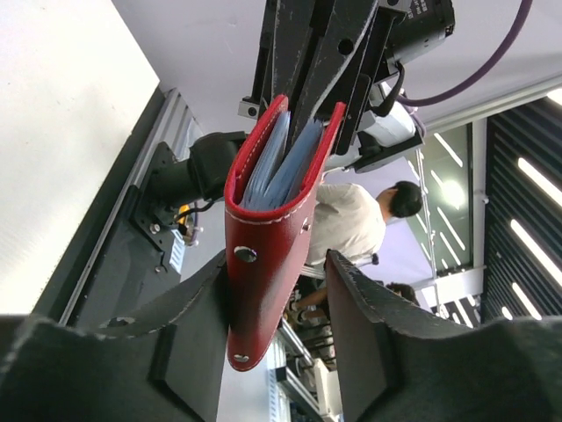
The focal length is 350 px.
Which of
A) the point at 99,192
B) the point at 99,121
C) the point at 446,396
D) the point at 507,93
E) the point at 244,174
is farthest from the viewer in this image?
the point at 507,93

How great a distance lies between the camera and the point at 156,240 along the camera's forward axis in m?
0.46

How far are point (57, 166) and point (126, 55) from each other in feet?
0.99

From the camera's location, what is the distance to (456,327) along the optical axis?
0.213 feet

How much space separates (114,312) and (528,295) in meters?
5.23

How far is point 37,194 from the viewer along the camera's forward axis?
309mm

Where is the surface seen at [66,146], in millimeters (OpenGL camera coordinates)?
(-225, 78, -363)

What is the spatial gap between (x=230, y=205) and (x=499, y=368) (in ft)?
0.24

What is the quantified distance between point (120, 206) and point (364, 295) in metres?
0.40

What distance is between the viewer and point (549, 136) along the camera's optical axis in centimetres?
323.8

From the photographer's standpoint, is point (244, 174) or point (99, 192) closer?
point (244, 174)

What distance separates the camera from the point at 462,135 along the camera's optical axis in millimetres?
4393

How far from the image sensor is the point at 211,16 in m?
0.64

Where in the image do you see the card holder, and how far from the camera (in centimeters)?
[268, 255], 10.7 centimeters

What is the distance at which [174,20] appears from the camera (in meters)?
0.63

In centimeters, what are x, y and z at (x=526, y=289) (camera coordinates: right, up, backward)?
(314.3, -88.4, -430.2)

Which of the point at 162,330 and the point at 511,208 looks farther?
the point at 511,208

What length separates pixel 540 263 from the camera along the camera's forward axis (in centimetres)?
394.6
